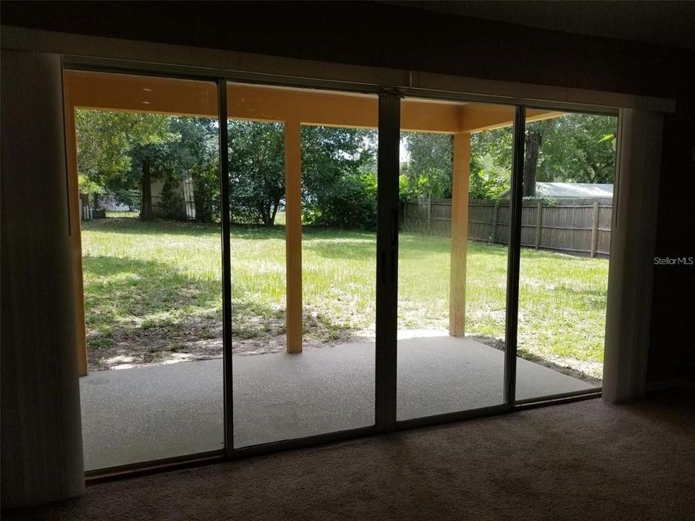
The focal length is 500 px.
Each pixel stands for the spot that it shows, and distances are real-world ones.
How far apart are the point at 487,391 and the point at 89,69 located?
3.09 metres

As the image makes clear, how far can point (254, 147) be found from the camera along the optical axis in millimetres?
2875

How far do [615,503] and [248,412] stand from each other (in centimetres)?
201

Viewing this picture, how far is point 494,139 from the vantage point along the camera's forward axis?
3354mm

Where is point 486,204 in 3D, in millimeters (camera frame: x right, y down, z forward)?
(943, -380, 3371)

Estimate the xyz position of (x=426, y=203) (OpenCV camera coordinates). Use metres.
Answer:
(0.50, -0.36, 3.19)

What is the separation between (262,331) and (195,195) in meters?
0.90

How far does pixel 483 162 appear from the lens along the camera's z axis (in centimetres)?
332

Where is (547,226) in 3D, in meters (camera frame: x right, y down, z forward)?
(1.40, -0.24, 3.49)

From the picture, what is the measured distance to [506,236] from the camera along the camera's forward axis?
135 inches

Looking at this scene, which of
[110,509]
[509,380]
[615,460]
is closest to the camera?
[110,509]

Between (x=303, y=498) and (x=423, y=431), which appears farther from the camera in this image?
(x=423, y=431)

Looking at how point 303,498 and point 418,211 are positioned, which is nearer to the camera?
point 303,498

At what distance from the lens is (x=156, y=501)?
93.6 inches

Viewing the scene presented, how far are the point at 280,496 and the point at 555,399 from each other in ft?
7.24

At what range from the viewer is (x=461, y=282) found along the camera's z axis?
11.3ft

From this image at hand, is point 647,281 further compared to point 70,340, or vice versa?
point 647,281

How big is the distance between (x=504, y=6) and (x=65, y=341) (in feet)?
9.64

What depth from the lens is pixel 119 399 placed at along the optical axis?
2918 mm

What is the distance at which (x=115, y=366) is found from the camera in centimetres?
280

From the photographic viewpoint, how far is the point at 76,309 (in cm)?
257

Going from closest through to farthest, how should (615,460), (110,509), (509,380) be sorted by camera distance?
(110,509) < (615,460) < (509,380)

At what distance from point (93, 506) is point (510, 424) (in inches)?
96.0
